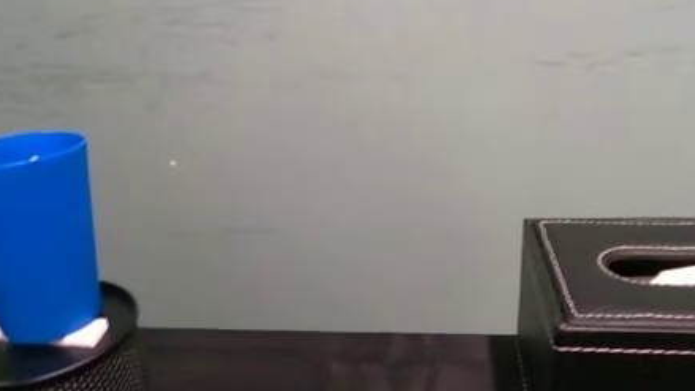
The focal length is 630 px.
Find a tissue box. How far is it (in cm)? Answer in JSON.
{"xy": [676, 390], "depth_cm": 26.7}
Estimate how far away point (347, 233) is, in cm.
74.3
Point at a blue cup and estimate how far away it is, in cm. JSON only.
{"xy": [11, 192], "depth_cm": 23.2}
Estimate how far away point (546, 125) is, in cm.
66.4
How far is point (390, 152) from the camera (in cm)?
69.8
